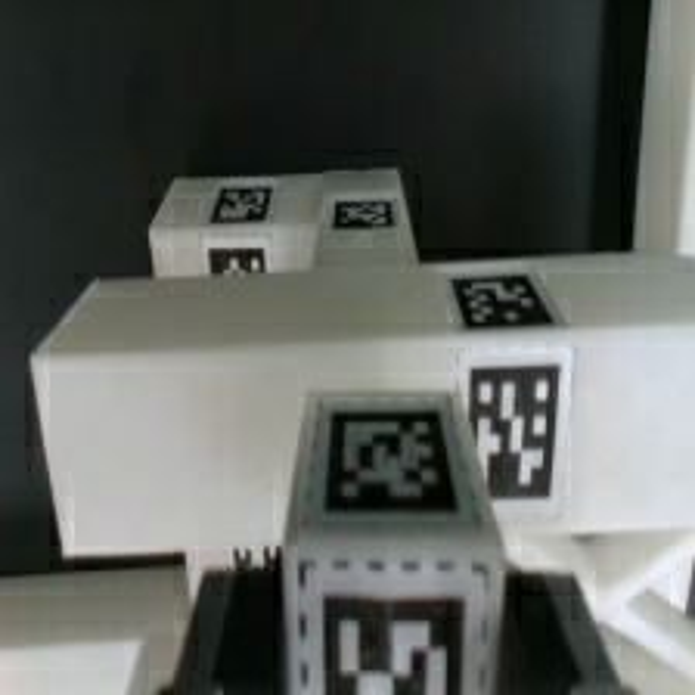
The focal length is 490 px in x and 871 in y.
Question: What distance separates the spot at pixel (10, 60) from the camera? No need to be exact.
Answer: Around 8 inches.

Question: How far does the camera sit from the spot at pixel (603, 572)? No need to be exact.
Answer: Around 5 inches.

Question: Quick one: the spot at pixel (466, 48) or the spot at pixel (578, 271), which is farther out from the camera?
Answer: The spot at pixel (466, 48).

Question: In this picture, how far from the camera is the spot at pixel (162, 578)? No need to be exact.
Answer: Around 9 inches.

